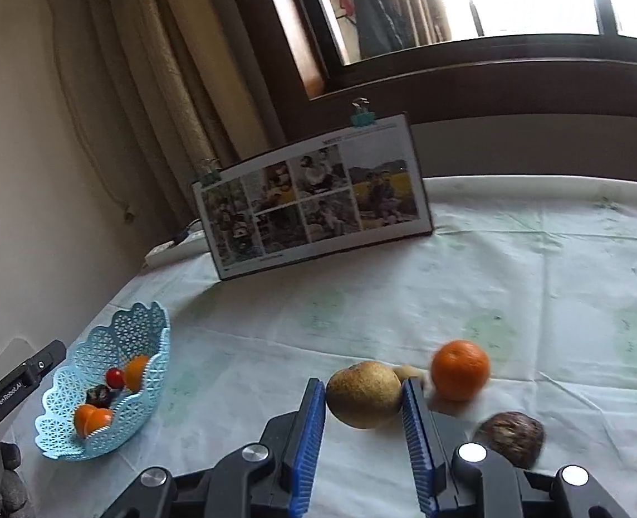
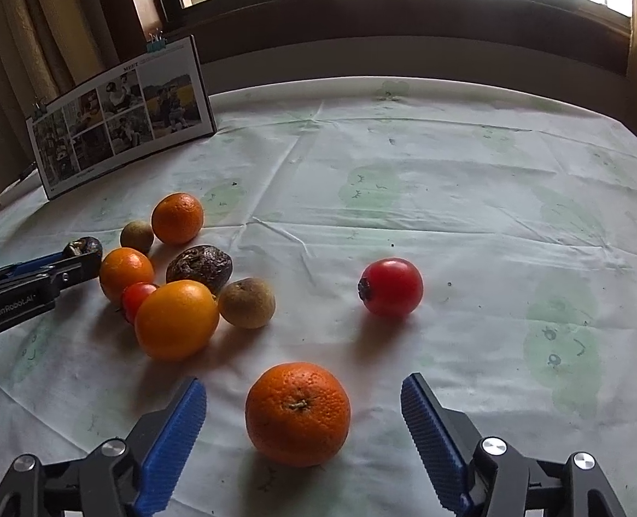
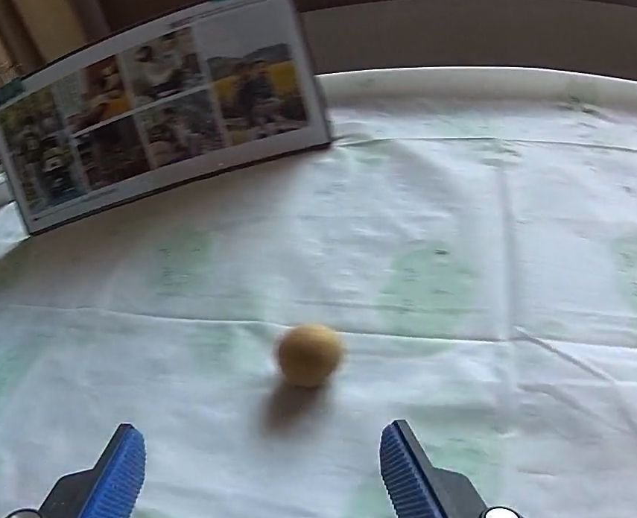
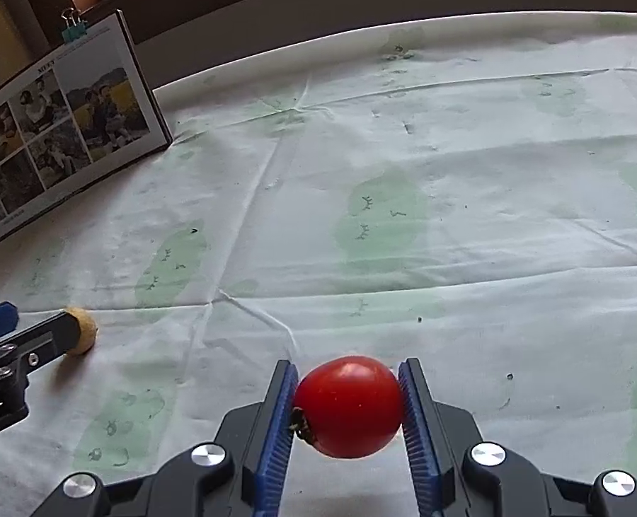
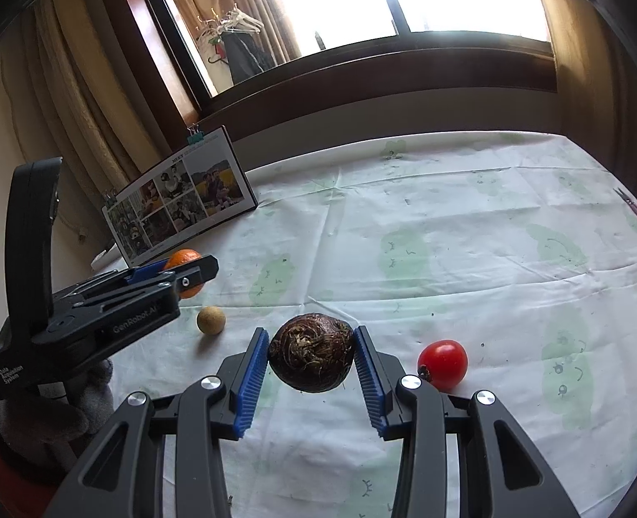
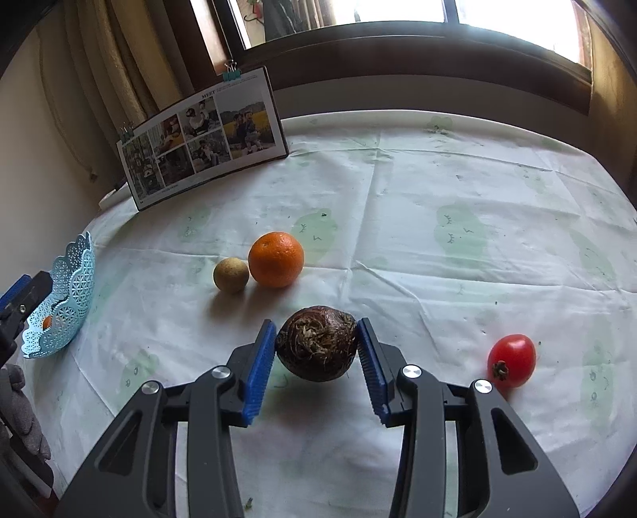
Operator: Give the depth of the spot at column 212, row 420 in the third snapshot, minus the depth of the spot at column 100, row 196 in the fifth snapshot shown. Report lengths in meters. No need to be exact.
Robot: -0.51 m
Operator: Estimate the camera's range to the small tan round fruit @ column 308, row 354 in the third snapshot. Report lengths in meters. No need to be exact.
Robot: 0.18 m
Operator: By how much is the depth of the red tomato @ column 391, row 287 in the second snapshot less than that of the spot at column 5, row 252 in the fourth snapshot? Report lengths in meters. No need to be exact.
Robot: 0.22 m
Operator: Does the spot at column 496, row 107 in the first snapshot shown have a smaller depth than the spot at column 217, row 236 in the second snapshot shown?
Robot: no
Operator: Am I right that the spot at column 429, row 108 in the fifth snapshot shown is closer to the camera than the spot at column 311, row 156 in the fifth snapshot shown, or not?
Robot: no
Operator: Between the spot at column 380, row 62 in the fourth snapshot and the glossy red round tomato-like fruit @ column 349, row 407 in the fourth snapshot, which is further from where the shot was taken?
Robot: the spot at column 380, row 62 in the fourth snapshot
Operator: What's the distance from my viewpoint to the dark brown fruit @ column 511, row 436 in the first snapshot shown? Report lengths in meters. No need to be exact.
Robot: 0.13 m
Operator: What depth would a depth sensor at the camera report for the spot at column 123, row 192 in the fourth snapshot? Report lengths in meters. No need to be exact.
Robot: 0.34 m
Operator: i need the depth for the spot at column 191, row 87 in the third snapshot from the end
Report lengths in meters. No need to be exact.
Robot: 0.42 m
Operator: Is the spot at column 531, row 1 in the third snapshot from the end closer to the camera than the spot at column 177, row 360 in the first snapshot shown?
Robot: no
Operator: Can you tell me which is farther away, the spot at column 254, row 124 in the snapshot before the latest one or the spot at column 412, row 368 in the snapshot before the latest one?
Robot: the spot at column 254, row 124 in the snapshot before the latest one
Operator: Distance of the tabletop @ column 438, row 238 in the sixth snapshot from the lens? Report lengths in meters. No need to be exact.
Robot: 0.17 m
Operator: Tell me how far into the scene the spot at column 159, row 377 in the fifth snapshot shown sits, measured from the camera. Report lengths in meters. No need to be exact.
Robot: 0.19 m
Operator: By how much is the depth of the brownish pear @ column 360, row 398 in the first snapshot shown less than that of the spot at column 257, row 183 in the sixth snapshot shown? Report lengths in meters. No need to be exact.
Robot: 0.17 m
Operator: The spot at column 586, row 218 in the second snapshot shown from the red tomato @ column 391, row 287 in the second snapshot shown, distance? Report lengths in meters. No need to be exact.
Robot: 0.18 m
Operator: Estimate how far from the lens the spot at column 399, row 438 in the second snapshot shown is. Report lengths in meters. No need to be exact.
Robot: 0.11 m
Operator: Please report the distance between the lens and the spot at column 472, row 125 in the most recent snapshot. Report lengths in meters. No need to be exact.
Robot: 0.27 m
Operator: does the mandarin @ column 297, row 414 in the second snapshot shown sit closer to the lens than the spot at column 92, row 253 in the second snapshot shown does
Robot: yes
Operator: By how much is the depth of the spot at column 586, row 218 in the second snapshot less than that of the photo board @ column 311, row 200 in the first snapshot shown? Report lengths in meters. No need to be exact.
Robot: 0.22 m
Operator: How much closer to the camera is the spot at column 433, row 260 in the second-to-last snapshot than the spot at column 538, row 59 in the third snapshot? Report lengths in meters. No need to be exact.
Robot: 0.39 m
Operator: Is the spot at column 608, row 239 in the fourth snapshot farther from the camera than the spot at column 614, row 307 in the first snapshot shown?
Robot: no
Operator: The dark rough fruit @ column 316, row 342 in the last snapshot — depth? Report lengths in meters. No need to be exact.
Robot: 0.10 m
